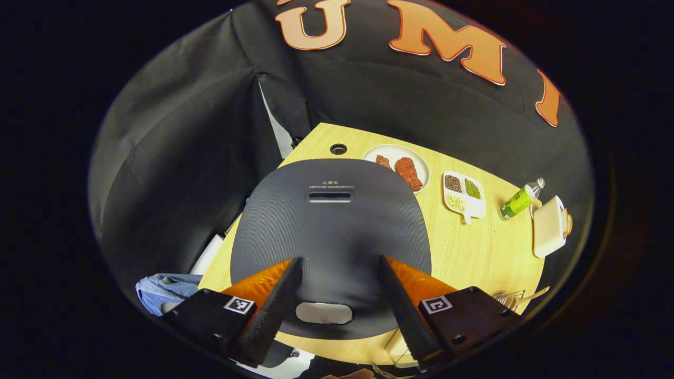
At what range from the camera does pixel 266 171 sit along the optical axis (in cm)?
106.9

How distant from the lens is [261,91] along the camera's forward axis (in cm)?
67.6

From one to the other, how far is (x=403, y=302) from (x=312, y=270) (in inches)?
4.01

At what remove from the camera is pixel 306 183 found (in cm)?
21.4

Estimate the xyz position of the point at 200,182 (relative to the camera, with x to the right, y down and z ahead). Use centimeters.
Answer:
(-61.4, -4.6, 57.3)

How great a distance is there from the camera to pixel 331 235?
0.173 meters

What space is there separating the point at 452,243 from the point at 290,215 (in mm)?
354

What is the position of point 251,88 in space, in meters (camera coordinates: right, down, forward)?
(-0.422, -0.576, 0.602)

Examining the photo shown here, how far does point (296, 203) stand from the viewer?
0.197 m

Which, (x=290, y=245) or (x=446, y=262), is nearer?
(x=290, y=245)

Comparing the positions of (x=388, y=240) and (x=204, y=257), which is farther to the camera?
(x=204, y=257)

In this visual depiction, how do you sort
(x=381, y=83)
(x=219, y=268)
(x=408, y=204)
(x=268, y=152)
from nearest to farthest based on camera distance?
(x=408, y=204), (x=219, y=268), (x=381, y=83), (x=268, y=152)

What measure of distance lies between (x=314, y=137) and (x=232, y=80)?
20.54 inches

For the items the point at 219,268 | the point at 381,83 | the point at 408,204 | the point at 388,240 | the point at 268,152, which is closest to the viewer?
the point at 388,240

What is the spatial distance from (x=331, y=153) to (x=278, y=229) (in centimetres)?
40.1

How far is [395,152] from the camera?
0.514 meters

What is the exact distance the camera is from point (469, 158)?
438 millimetres

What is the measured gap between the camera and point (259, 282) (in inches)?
3.88

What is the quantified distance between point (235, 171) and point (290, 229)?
0.803 metres

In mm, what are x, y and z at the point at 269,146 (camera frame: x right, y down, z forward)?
(-434, -327, 985)

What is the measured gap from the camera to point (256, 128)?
2.626ft

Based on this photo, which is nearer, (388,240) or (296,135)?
(388,240)
